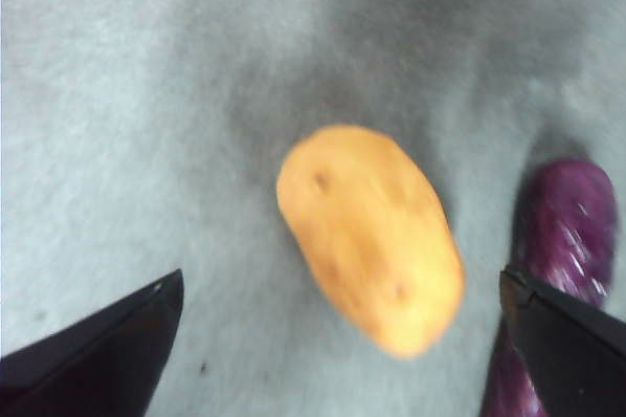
**In the camera image, which side of the eggplant at (560, 244), left or right, is the one farther from the gripper?**
Right.

**Two claims: the eggplant at (560, 244) is to the left of the potato at (369, 236), or the eggplant at (560, 244) is to the right of the potato at (369, 236), from the camera's view. Which direction appears in the true claim: right or left?**
Right.

